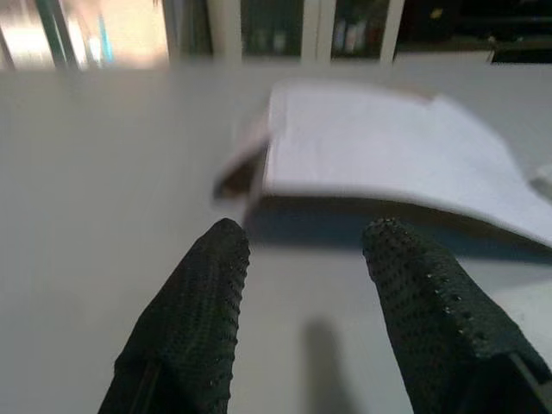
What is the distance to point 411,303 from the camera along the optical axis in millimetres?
73

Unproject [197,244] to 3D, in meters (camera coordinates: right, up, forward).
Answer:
(-0.019, -0.009, 0.083)

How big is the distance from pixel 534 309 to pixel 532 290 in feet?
0.044

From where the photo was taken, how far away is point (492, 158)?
23.8cm

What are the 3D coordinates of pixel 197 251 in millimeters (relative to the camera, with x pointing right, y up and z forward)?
(-18, -10, 79)

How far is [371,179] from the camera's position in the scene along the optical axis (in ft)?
0.579

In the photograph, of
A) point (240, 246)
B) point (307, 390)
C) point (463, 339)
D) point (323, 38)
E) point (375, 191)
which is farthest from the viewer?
point (323, 38)

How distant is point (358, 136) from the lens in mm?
215

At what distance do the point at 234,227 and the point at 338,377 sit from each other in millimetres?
80

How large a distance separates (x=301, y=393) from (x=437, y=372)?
0.078 meters

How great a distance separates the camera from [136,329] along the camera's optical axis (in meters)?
0.064

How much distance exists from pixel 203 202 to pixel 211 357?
179 millimetres

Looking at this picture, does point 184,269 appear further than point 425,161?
No

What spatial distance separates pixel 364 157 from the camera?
0.636 feet

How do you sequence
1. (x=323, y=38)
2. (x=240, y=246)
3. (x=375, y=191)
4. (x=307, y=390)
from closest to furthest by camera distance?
(x=240, y=246), (x=307, y=390), (x=375, y=191), (x=323, y=38)

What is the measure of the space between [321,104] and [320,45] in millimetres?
1066

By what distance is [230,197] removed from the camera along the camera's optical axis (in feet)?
0.793

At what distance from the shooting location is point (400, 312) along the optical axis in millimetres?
77

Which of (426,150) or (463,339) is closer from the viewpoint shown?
(463,339)

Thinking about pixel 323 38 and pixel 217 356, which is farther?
pixel 323 38

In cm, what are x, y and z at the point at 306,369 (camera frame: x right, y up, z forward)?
(1.1, -6.4, 13.7)

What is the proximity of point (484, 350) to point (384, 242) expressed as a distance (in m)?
0.037

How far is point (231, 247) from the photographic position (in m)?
0.085
